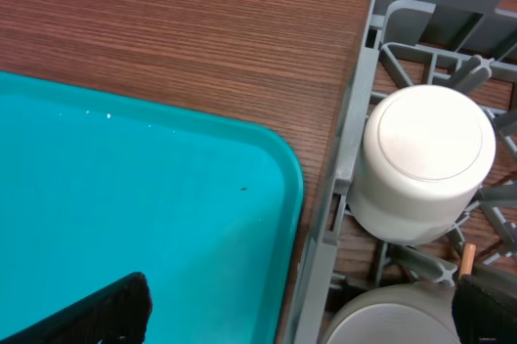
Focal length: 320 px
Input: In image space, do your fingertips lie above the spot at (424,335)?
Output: yes
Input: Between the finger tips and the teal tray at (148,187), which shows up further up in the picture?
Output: the teal tray at (148,187)
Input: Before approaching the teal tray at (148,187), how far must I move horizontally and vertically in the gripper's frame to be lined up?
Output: left: 12.0 cm / down: 4.1 cm
